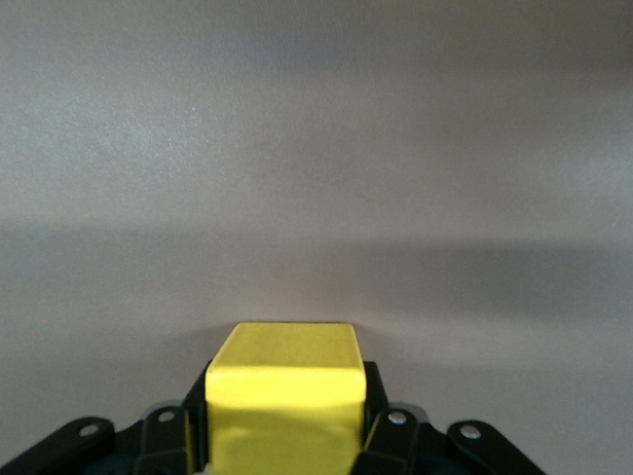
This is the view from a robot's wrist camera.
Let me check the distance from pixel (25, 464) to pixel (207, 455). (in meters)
0.050 meters.

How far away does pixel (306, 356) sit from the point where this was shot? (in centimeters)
13.5 centimeters.

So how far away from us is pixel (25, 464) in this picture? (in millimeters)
97 millimeters.

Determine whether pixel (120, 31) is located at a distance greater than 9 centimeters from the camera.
Yes.

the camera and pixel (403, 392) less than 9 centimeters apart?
No.

